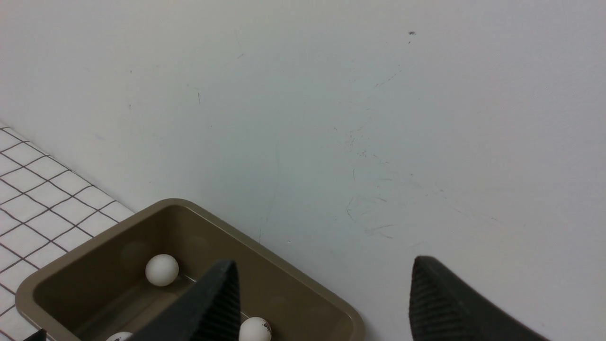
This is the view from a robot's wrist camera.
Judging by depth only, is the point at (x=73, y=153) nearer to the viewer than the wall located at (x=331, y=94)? No.
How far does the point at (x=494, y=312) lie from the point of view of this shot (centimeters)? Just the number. 8.7
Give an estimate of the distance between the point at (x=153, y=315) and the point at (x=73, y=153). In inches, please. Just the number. 12.0
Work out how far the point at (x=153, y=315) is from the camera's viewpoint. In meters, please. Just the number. 0.526
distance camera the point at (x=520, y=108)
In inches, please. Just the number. 14.6
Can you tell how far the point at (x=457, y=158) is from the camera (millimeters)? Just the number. 410
